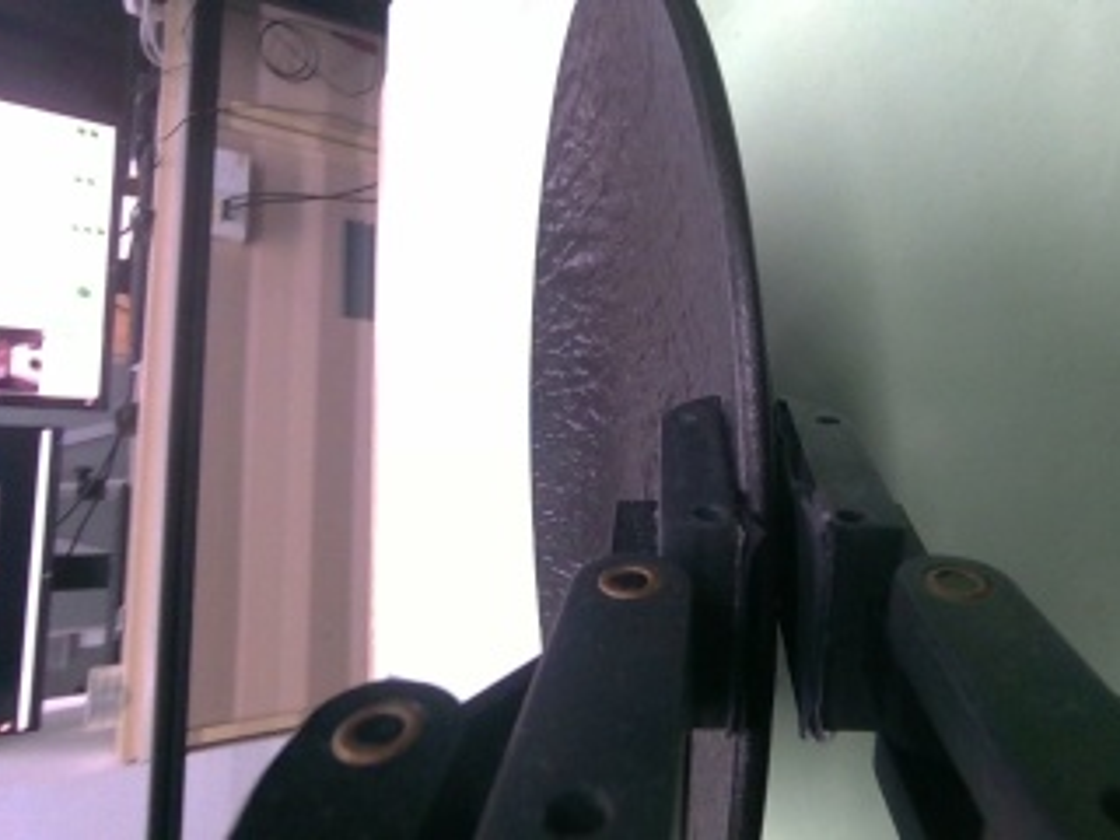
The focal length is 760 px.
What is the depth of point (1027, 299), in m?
0.17
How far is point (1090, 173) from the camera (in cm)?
15.9
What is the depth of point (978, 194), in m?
0.18
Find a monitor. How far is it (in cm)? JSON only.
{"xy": [26, 169], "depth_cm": 151.0}
